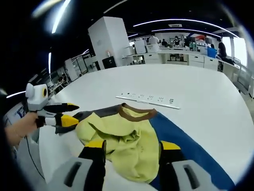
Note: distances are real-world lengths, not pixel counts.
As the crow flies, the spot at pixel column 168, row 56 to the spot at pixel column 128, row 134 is four hundred sixty-four centimetres.
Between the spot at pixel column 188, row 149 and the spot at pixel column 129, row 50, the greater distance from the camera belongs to the spot at pixel column 129, row 50.
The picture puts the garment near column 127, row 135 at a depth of nineteen centimetres.
